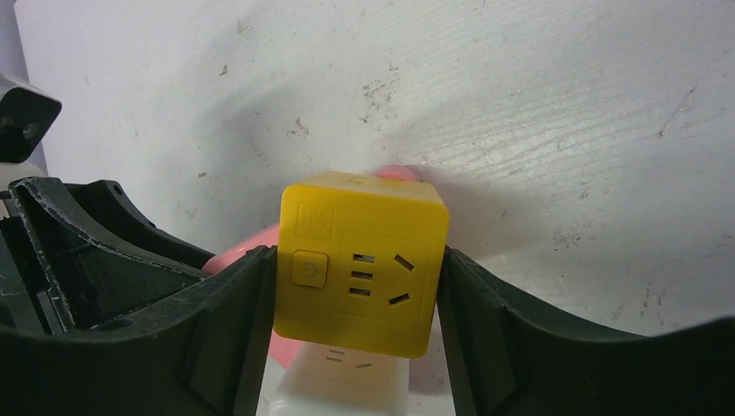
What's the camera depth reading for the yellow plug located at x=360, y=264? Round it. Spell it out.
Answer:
Thirteen centimetres.
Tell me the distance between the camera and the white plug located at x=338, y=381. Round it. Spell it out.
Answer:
Sixteen centimetres.
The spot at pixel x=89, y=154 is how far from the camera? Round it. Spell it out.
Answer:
Forty-seven centimetres.
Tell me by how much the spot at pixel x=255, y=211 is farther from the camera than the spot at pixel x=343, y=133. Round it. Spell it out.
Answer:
Six centimetres.
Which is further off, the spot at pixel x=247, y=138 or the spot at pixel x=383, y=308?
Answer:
The spot at pixel x=247, y=138.
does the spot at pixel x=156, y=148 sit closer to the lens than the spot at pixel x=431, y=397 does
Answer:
No.
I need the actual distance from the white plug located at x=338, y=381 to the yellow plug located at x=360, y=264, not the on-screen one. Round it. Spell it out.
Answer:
Six centimetres.
